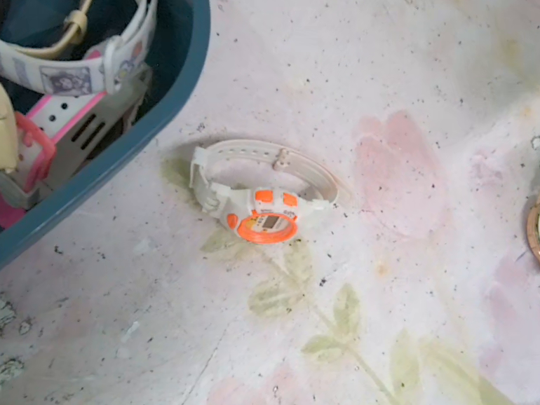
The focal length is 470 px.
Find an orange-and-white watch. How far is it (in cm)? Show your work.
Pixel: (259, 212)
Endpoints: (190, 175), (328, 209)
Span in pixels = sqrt((328 - 190)^2 + (209 - 175)^2) = 142 px
Real span: about 6.0 cm
Depth = focal length * real span / span in pixels = 470 * 6.0 / 142 = 19.9 cm
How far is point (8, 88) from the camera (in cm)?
16.4
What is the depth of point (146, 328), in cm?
19.7
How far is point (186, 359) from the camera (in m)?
0.200
